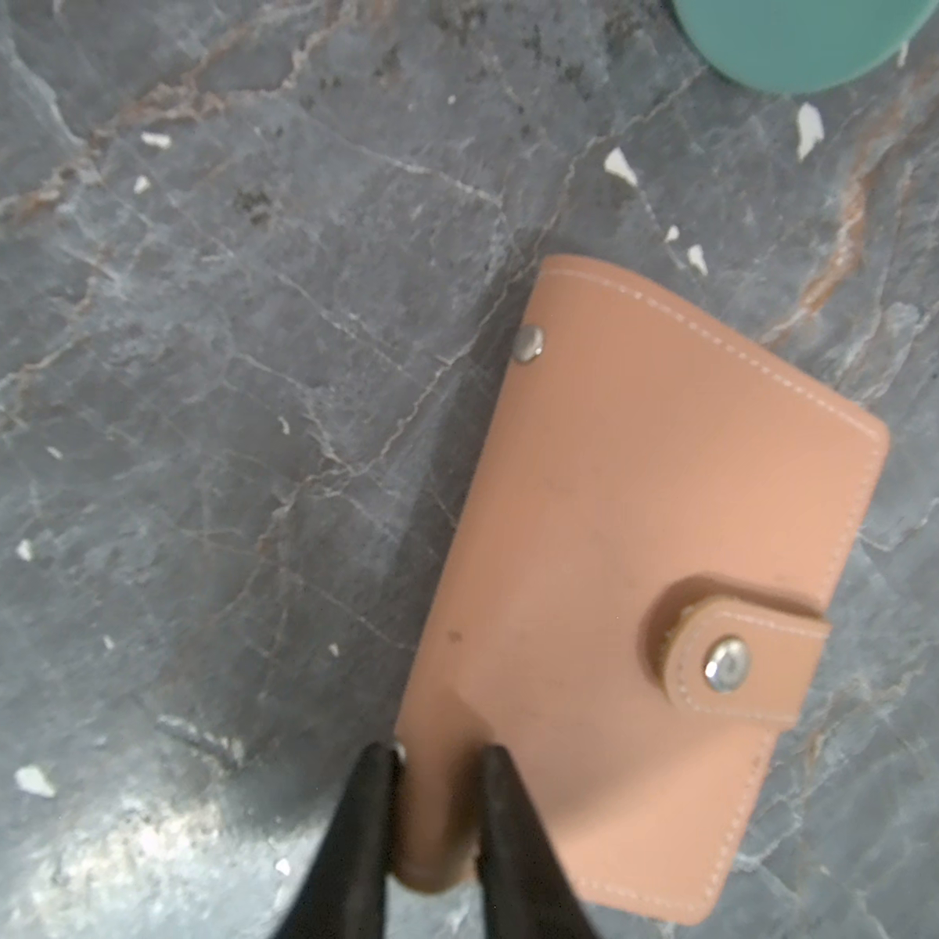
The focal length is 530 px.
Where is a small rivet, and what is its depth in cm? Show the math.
Pixel: (728, 660)
Endpoints: (714, 690), (740, 638)
Span in the image = √((740 − 714)² + (690 − 638)²) = 58 px
Actual span ≈ 1.0 cm
Distance from the camera = focal length × actual span / span in the image = 530 × 1.0 / 58 = 9.1 cm
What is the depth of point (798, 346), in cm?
12.1
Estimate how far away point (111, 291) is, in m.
0.09
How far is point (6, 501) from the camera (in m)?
0.09
